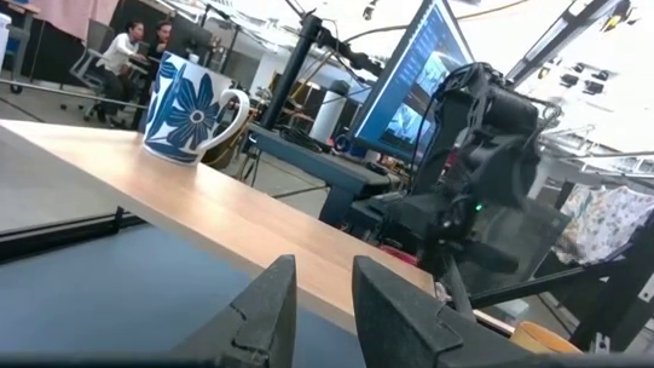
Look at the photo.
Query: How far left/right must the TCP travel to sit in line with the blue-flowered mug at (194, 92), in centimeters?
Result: left by 11.4 cm
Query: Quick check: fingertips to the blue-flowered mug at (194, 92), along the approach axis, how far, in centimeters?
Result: around 33.7 cm
